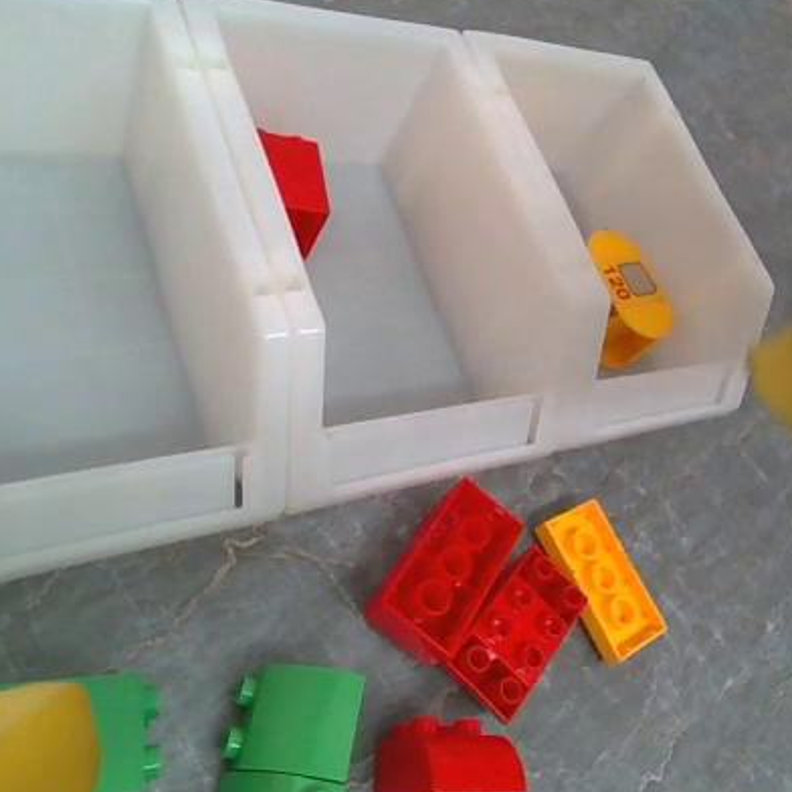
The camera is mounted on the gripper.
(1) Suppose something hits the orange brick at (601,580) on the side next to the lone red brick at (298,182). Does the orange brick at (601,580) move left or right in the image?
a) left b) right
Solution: b
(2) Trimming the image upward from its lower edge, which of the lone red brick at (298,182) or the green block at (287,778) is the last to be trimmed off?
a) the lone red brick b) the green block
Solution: a
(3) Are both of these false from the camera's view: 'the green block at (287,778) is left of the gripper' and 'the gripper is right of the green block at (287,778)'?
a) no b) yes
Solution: a
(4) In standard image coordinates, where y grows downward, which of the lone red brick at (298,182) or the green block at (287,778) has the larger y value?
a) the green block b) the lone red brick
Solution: a
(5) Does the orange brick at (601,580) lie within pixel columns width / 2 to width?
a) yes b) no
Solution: a
